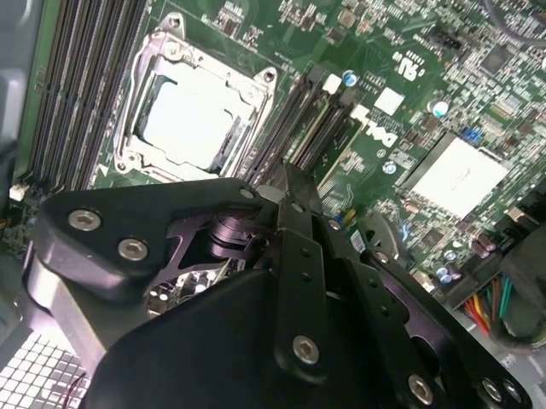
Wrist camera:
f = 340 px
Operator: How far into the scene is the point at <527, 229>, counting from the camera?
Robot: 8.6 inches
Operator: How far does the point at <285, 78> lie from the point of view of this shot?
Robot: 7.4 inches
Operator: What is the distance between the point at <87, 315> and the point at <78, 248>, measured point to point?
Robot: 0.5 inches
Operator: Depth reading at the point at <55, 288>?
Robot: 2.7 inches
Operator: If you stretched a string from the point at <290, 44> straight to the point at <527, 229>, how long would it be?
Robot: 7.5 inches
Operator: What depth would a depth sensor at the camera report for the point at <290, 44>?
Robot: 7.0 inches
Operator: Which is farther from the spot the photo was taken from, the point at <441, 310> or the point at <78, 248>?
Robot: the point at <441, 310>
Operator: Need depth of the point at <87, 315> from the camera.
Robot: 2.5 inches
